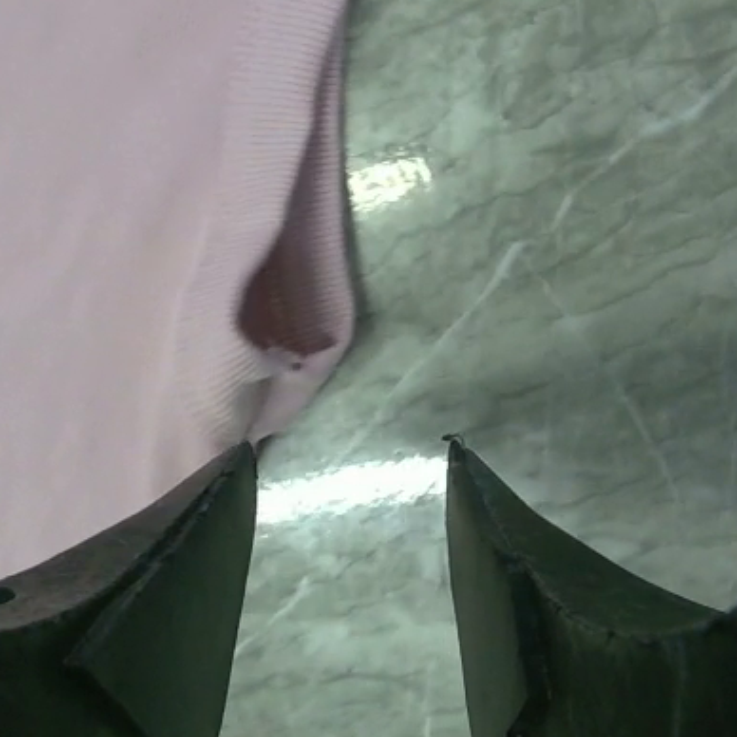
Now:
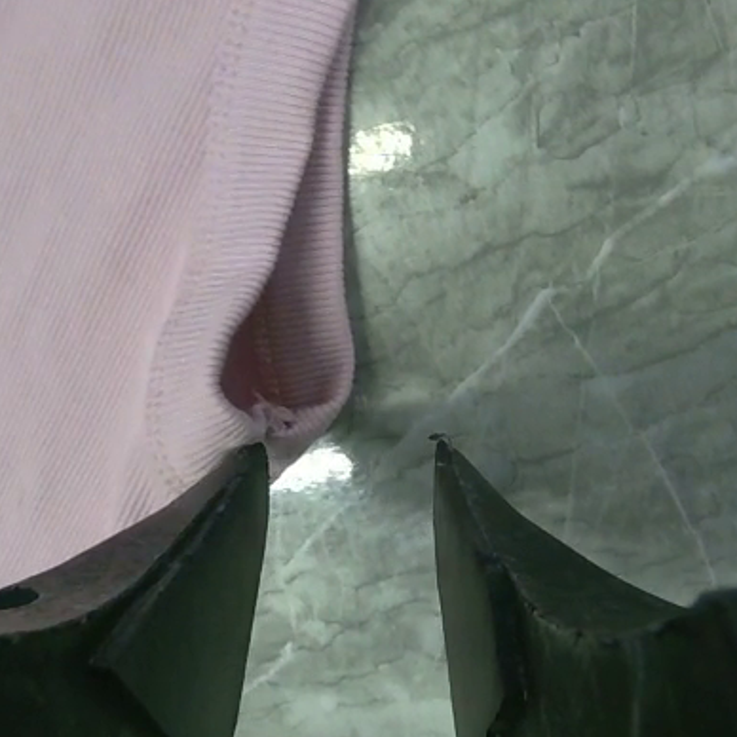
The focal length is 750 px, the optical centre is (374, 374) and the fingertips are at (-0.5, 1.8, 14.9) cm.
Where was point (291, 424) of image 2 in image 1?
[300, 366]
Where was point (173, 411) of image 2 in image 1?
[199, 352]
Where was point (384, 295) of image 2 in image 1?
[378, 254]
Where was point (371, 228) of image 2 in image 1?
[365, 196]
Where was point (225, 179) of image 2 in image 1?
[239, 158]
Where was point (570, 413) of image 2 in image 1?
[543, 350]
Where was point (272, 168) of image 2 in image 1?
[279, 146]
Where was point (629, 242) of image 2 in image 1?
[586, 197]
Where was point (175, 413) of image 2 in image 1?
[200, 354]
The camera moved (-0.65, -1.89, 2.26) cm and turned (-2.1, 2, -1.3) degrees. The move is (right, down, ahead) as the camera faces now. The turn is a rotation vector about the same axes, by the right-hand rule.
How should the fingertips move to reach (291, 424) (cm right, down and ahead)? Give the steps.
Same point in image 1: (300, 366)
Lens distortion: small
Without the rotation = (300, 366) rotated by (2.1, -2, 1.3) degrees = (274, 336)
Parallax in y = 336 − 424 = -88 px
Pixels from centre = 336 − 374 = -38 px
Depth = (focal length × move down − pixels from centre × move ahead) / parallax = (750 × (-1.89) − (-38) × 2.26) / (-88) = (-1417.5 − (-85.88)) / (-88) = -1331.62 / (-88) = 15.1 cm
Right of the camera = (x − centre x) × depth / focal length = (291 − 374) × 15.1 / 750 = -1.7 cm
Down from the camera = (y − centre y) × depth / focal length = (424 − 374) × 15.1 / 750 = 1.0 cm
Offset = (right, down, depth) − fingertips = (-1.7, 1.0, 15.1) − (-0.5, 1.8, 14.9) = (-1.2, -0.8, 0.2) cm
Between the fingers? maybe
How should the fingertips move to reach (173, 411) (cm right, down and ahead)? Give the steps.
Same point in image 1: (199, 352)
Lens distortion: small
Without the rotation = (199, 352) rotated by (2.1, -2, 1.3) degrees = (172, 320)
Parallax in y = 320 − 411 = -91 px
Pixels from centre = 320 − 374 = -54 px
Depth = (focal length × move down − pixels from centre × move ahead) / parallax = (750 × (-1.89) − (-54) × 2.26) / (-91) = (-1417.5 − (-122.04)) / (-91) = -1295.46 / (-91) = 14.2 cm
Right of the camera = (x − centre x) × depth / focal length = (173 − 374) × 14.2 / 750 = -3.8 cm
Down from the camera = (y − centre y) × depth / focal length = (411 − 374) × 14.2 / 750 = 0.7 cm
Offset = (right, down, depth) − fingertips = (-3.8, 0.7, 14.2) − (-0.5, 1.8, 14.9) = (-3.3, -1.1, -0.7) cm
Between the fingers? maybe
